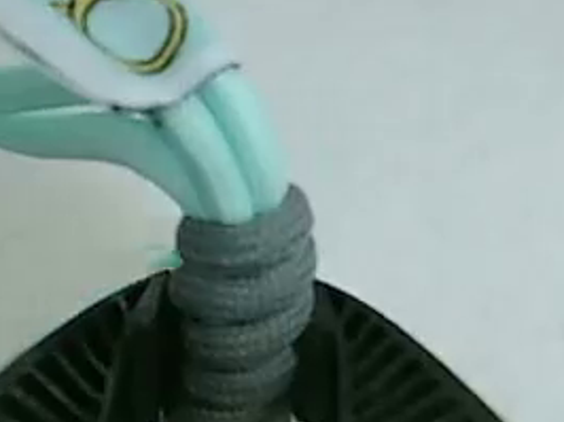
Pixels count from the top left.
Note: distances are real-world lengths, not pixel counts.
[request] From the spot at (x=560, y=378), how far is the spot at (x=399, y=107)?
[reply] 12.4 centimeters.
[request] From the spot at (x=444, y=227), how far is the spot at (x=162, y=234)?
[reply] 11.3 centimeters.
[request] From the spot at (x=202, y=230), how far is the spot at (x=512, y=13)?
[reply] 32.1 centimeters.
